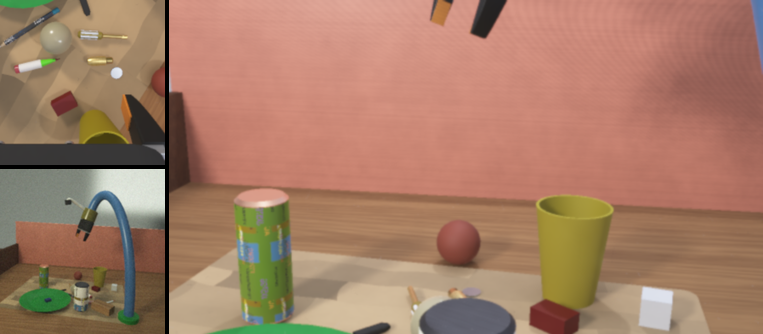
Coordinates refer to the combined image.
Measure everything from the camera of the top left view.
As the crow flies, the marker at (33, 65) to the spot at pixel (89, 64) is 0.10 metres.
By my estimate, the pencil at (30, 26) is 0.44 metres from the camera.
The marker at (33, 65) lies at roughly 0.46 metres from the camera.
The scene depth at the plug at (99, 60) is 0.47 metres.
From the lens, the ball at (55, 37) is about 0.41 metres away.
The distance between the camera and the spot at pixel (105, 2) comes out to 0.45 metres.
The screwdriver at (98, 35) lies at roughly 0.46 metres from the camera.
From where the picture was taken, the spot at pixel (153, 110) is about 0.53 metres away.
